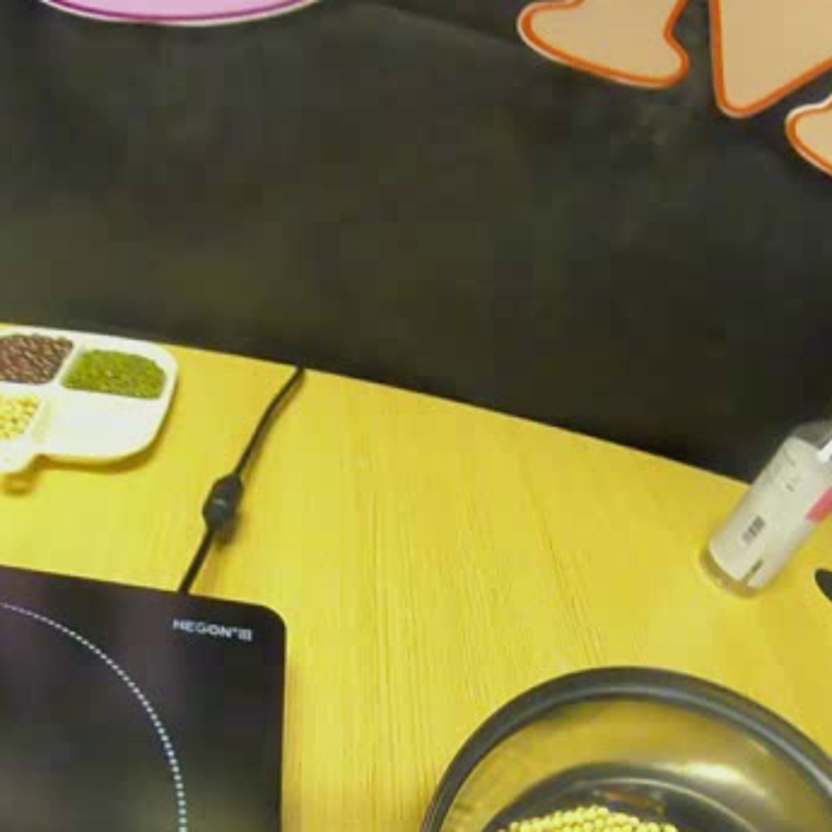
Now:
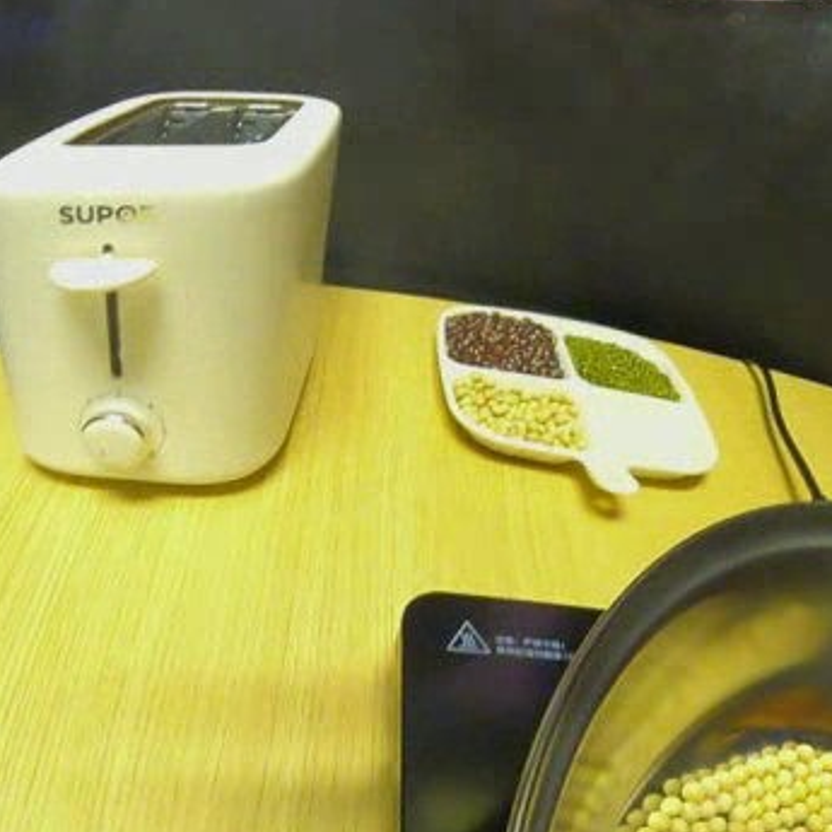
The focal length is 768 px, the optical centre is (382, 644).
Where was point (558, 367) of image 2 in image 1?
[50, 376]
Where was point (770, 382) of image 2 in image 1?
[300, 382]
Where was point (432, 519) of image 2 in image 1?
out of view
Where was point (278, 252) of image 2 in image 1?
out of view
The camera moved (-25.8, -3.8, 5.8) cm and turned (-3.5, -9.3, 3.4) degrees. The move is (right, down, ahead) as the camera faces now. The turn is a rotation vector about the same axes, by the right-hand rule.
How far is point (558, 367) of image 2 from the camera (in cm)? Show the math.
In image 1: (50, 376)
Lens distortion: too large to triangulate
Depth by eye ≈ 40.3 cm
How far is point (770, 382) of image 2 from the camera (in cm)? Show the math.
In image 1: (300, 382)
Lens distortion: too large to triangulate
Depth by eye ≈ 46.4 cm
